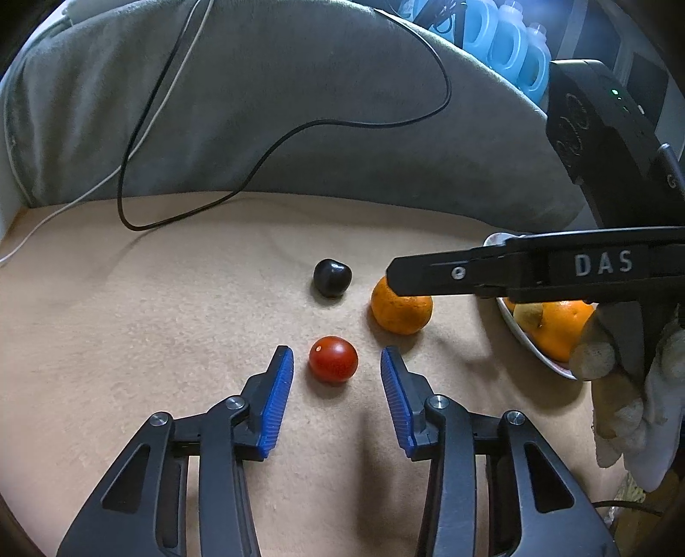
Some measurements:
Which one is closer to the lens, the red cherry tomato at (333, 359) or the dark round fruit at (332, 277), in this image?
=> The red cherry tomato.
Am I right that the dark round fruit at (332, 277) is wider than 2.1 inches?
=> No.
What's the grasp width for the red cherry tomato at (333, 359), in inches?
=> 1.0 inches.
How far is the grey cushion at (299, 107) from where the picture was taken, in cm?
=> 17.6 centimetres.
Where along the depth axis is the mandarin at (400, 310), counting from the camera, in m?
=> 0.150 metres.
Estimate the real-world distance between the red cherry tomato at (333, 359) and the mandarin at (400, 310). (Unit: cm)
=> 5.0 centimetres.
